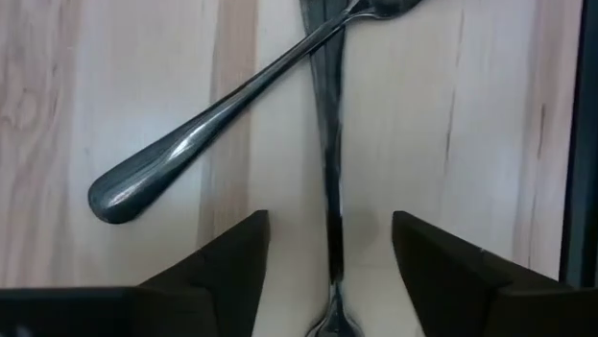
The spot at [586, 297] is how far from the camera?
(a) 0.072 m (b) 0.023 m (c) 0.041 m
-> (c) 0.041 m
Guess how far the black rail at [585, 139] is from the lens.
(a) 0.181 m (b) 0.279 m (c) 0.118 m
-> (c) 0.118 m
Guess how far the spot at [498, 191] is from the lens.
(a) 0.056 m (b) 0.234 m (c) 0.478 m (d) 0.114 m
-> (d) 0.114 m
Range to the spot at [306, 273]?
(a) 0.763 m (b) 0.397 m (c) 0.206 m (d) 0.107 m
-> (d) 0.107 m
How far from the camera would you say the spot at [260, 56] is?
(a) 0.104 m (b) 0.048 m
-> (a) 0.104 m
